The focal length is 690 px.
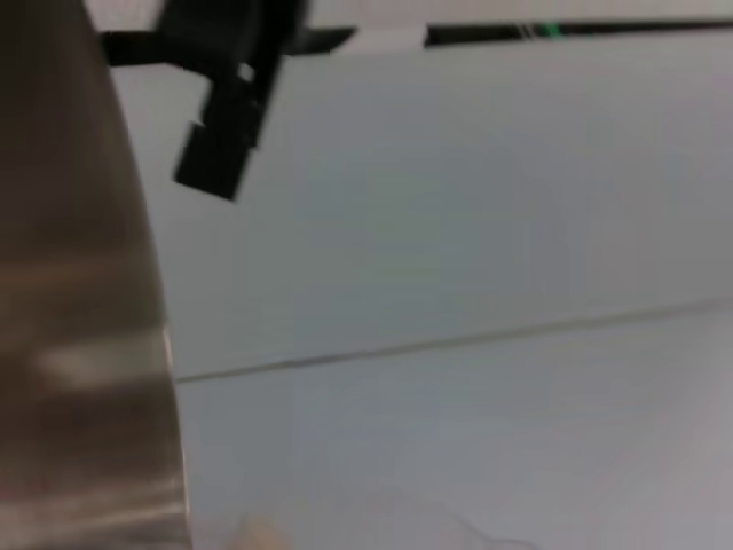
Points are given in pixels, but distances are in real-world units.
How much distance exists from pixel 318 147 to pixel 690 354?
1.222 ft

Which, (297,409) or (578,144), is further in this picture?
(578,144)

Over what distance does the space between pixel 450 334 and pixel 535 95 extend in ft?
0.990

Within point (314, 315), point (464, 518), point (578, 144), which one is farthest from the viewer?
point (578, 144)

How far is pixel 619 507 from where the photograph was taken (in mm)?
476

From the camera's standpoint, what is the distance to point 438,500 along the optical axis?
1.548ft

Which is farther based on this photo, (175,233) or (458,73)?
(458,73)

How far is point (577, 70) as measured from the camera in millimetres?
729

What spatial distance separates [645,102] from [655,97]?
0.012m

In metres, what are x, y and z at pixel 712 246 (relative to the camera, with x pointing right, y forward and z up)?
(0.288, 0.596, 0.025)

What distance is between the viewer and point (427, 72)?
2.425ft

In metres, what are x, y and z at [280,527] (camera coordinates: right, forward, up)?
(-0.062, 0.456, -0.164)

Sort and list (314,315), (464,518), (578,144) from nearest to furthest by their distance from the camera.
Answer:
(464,518), (314,315), (578,144)

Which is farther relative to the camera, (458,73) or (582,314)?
(458,73)

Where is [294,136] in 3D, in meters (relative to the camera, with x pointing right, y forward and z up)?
(-0.077, 0.675, 0.136)

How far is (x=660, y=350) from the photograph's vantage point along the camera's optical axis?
545 mm

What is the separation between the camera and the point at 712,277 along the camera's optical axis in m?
0.579

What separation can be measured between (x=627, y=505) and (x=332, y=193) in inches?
13.80

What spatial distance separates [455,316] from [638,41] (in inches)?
15.64

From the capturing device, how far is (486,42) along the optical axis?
0.767 m

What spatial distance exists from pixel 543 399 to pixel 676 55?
0.420 m

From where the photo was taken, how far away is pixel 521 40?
76.7 centimetres

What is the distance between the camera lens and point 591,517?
471 millimetres
